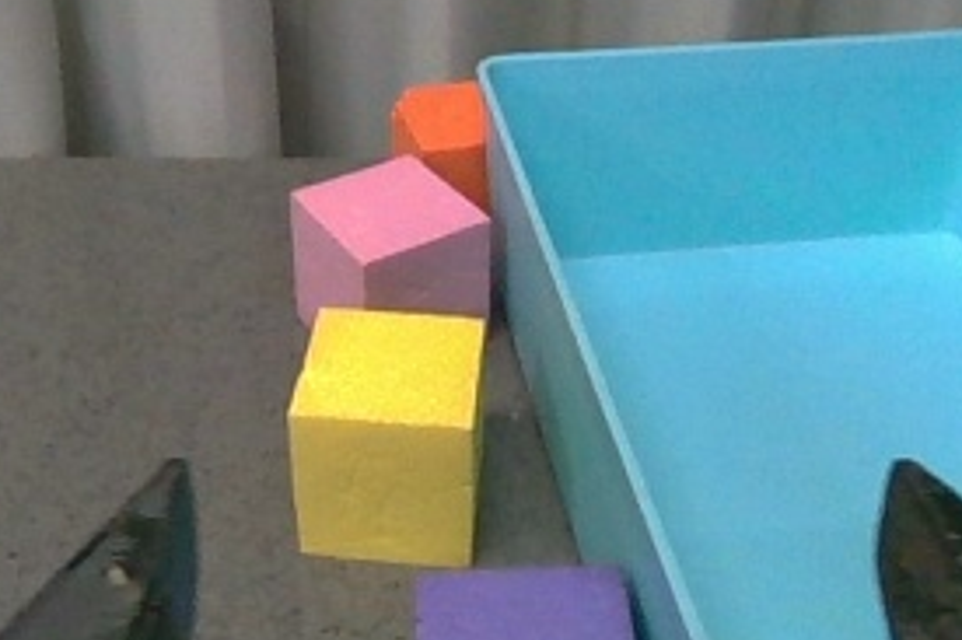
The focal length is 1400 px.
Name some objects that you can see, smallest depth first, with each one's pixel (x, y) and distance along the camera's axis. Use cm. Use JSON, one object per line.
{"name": "yellow cube", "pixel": [383, 417], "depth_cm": 44.0}
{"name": "pink cube", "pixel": [390, 236], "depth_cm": 53.6}
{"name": "orange cube", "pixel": [442, 127], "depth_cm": 61.7}

